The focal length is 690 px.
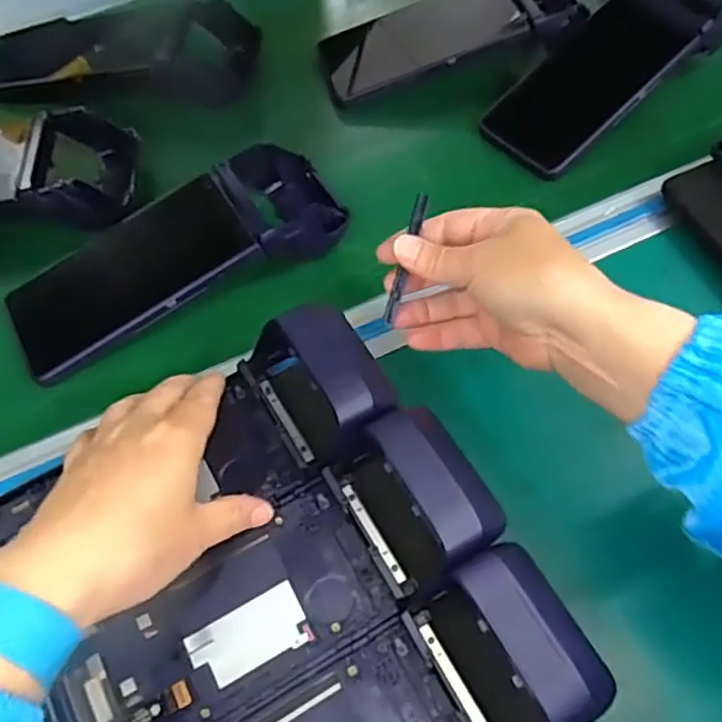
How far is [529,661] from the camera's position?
28.1 cm

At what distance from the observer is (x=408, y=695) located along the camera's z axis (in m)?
0.318

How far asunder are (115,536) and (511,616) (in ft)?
0.541

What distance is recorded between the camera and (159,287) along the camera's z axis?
1.766ft

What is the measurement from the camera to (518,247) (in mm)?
316

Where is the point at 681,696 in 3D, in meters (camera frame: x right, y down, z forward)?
(0.167, 0.175, 0.354)

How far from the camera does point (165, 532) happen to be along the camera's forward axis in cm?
28.6

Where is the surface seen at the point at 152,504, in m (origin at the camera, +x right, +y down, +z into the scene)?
(-0.085, 0.058, 0.282)

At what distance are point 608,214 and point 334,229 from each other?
0.635ft

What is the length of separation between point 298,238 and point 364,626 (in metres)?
0.240

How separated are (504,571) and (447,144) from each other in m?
0.358

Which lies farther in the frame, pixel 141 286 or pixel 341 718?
pixel 141 286

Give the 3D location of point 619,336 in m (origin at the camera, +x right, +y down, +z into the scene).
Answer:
(0.110, -0.010, 0.292)

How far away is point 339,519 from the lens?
0.359 meters

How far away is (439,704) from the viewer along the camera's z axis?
1.035 ft

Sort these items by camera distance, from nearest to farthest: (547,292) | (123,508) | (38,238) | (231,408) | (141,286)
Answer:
(123,508), (547,292), (231,408), (38,238), (141,286)

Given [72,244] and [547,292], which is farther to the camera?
[72,244]

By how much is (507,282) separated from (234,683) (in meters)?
0.225

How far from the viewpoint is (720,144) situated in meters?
0.477

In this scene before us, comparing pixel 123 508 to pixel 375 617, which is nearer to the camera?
pixel 123 508

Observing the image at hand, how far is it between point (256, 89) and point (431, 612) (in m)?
0.424

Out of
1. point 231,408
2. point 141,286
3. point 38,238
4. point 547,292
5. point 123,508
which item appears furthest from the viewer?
point 141,286

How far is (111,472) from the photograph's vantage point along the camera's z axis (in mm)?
286
